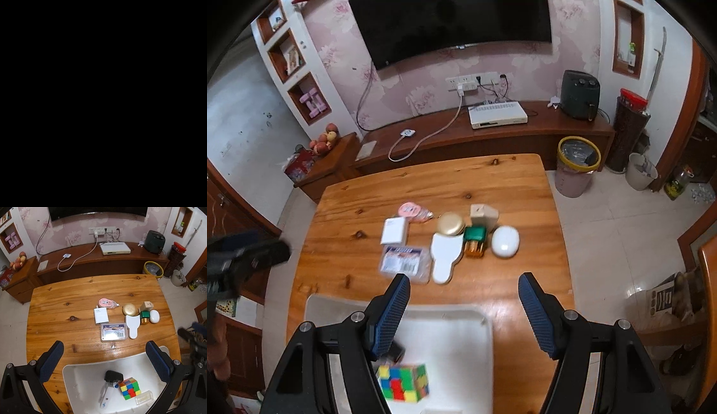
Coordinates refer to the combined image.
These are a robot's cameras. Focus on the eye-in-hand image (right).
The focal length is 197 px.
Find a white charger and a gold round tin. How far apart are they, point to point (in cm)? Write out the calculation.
White charger: at (396, 231), depth ≈ 35.2 cm
Gold round tin: at (451, 222), depth ≈ 35.2 cm
Difference in the image plane ≈ 10.6 cm
Depth difference = 35.2 - 35.2 = 0.0 cm
Total distance = √(difference in the image plane² + depth difference²) = √(10.6² + 0.0²) = 10.6 cm
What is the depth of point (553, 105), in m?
1.047
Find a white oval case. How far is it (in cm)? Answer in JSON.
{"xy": [505, 240], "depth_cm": 31.0}
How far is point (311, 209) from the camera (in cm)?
154.1
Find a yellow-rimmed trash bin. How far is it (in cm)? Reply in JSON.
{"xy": [578, 165], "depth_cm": 86.2}
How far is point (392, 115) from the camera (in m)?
1.208
